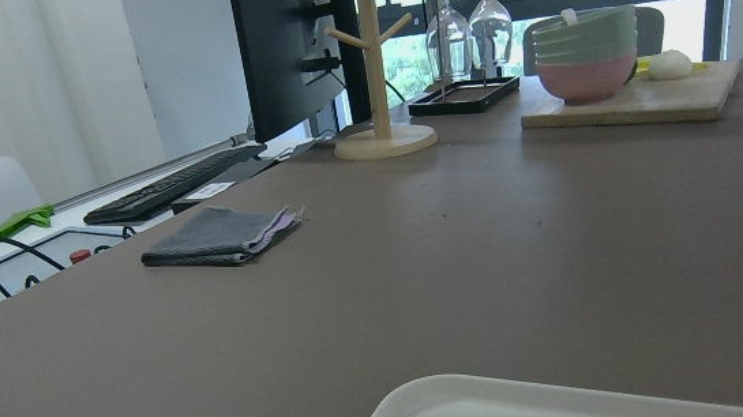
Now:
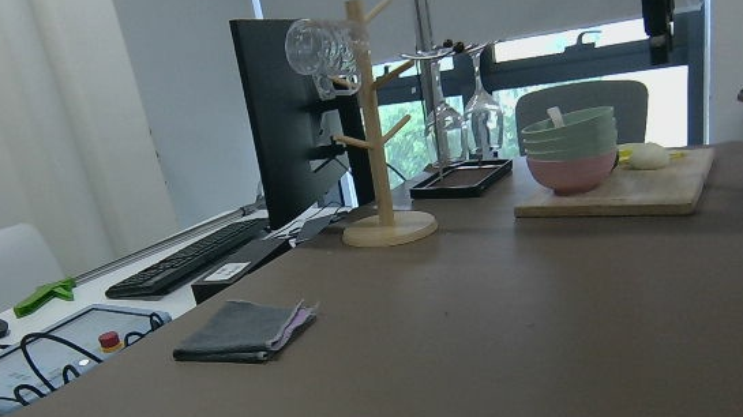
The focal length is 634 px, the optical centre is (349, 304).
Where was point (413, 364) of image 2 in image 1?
[406, 263]
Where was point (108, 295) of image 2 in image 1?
[86, 220]
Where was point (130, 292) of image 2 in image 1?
[108, 217]
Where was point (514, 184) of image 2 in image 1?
[521, 100]
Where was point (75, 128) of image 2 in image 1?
[59, 58]
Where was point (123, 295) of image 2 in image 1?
[102, 220]
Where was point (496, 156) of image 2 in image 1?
[501, 72]
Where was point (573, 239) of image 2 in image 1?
[585, 145]
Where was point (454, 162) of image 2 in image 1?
[457, 79]
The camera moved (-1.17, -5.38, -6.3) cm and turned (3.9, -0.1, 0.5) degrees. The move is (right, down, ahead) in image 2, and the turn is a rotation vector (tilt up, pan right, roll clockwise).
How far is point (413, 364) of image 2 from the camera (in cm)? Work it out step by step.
In image 1: (406, 263)
Lens distortion: small
Corrected for the turn = (406, 263) rotated by (-3.9, 0.1, -0.5) degrees = (407, 306)
Disparity in y = 306 - 364 = -58 px
Pixels from centre = 306 - 304 = 2 px
Depth = (focal length * move down - pixels from centre * move ahead) / disparity = (634 * (-5.38) - 2 * (-6.3)) / (-58) = (-3410.92 - (-12.6)) / (-58) = -3398.32 / (-58) = 58.6 cm
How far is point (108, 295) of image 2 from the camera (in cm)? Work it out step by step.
In image 1: (86, 220)
Lens distortion: small
Corrected for the turn = (86, 220) rotated by (-3.9, 0.1, -0.5) degrees = (88, 266)
Disparity in y = 266 - 295 = -29 px
Pixels from centre = 266 - 304 = -38 px
Depth = (focal length * move down - pixels from centre * move ahead) / disparity = (634 * (-5.38) - (-38) * (-6.3)) / (-29) = (-3410.92 - 239.4) / (-29) = -3650.32 / (-29) = 125.9 cm
